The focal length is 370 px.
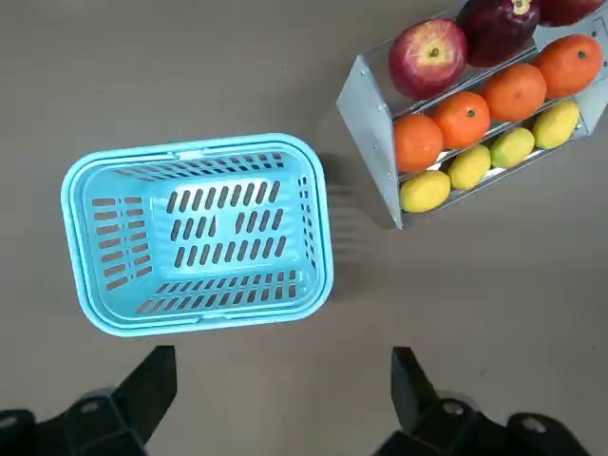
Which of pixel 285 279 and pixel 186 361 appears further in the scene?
pixel 186 361

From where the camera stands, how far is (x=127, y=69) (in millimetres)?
597

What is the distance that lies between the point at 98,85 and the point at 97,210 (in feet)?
0.819

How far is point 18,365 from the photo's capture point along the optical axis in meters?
0.647

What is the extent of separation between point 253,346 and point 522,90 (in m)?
0.561

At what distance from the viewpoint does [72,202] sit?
1.463 ft

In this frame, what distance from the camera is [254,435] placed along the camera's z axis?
67.0 centimetres

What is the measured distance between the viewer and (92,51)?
59.3 cm

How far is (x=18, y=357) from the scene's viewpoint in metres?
0.646

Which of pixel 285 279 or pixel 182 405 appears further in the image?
pixel 182 405

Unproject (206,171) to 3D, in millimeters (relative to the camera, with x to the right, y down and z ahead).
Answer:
(-152, -95, 566)

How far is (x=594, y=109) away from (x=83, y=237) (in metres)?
0.757

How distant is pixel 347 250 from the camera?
640 mm

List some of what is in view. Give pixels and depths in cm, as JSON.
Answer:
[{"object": "light blue basket", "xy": [198, 233], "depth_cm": 63.1}]

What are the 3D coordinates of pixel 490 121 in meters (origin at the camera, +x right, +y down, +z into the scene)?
(0.251, -0.152, 0.497)

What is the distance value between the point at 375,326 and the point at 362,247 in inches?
5.67

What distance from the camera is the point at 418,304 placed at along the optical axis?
0.652 m

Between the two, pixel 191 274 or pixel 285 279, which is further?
pixel 191 274
